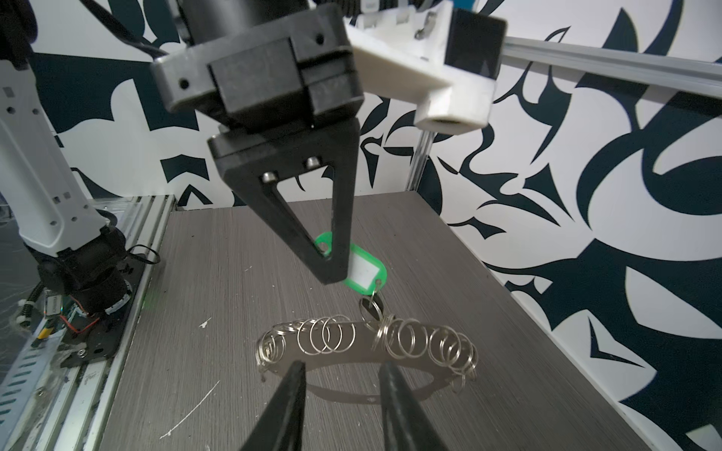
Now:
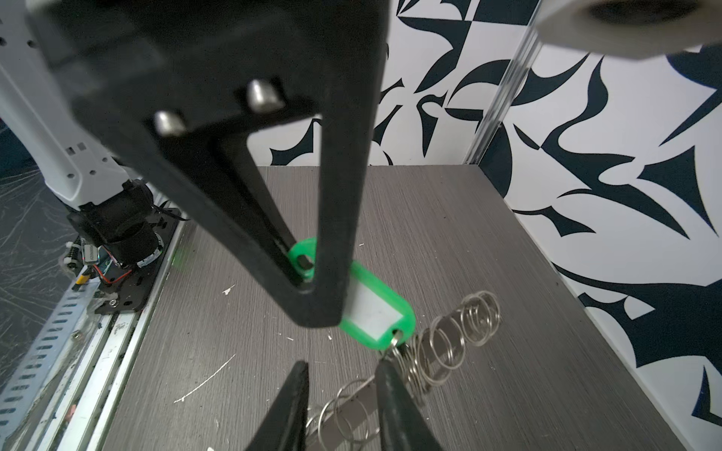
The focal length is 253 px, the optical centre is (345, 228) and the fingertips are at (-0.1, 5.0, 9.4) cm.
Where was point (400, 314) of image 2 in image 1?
[378, 268]
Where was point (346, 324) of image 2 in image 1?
[348, 282]
